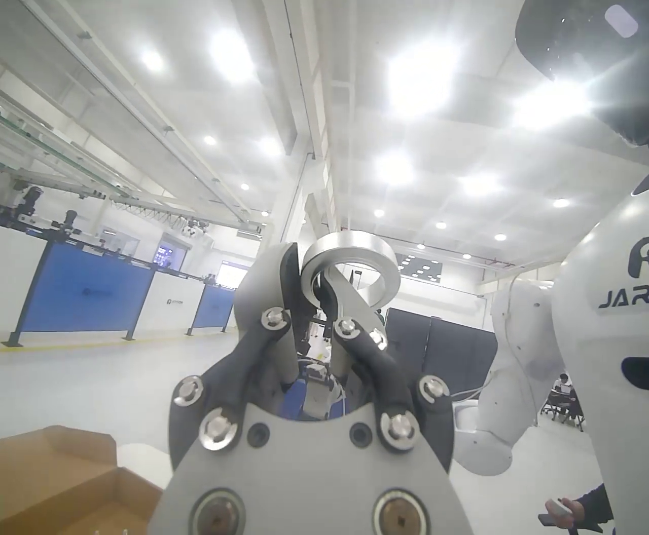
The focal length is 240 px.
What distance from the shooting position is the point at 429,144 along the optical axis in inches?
152.24

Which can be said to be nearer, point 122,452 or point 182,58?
point 122,452

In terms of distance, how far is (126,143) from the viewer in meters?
4.764

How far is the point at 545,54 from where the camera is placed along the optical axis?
0.821ft

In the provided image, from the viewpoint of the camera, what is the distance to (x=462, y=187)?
4507mm

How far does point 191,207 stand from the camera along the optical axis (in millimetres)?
6556

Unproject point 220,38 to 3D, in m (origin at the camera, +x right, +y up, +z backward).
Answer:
(-1.219, 2.939, -2.924)

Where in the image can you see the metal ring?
(354,246)

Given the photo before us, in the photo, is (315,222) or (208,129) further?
(315,222)

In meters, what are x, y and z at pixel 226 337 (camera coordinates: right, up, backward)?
(-1.990, -1.581, -5.398)

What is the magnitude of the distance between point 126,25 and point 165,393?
14.911 ft

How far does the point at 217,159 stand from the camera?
5141 millimetres

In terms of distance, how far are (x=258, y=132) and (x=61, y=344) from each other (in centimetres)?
419.8

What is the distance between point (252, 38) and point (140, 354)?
170.05 inches

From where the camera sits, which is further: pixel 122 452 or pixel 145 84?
pixel 145 84

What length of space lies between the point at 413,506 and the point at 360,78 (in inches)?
170.57

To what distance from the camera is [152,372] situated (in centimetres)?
264.0

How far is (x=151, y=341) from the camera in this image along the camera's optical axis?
12.030 feet
